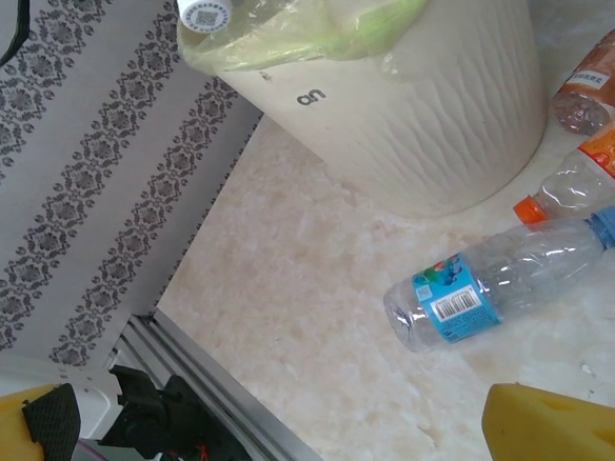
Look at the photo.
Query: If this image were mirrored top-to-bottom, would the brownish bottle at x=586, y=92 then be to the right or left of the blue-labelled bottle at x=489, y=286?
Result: Right.
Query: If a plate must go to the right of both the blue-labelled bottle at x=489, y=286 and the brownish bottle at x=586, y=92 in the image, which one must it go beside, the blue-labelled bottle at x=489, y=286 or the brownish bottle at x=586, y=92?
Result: The brownish bottle.
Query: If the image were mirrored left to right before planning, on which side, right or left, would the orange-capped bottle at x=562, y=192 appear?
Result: Left.
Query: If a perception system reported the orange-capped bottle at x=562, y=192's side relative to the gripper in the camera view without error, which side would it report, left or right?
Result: Right.
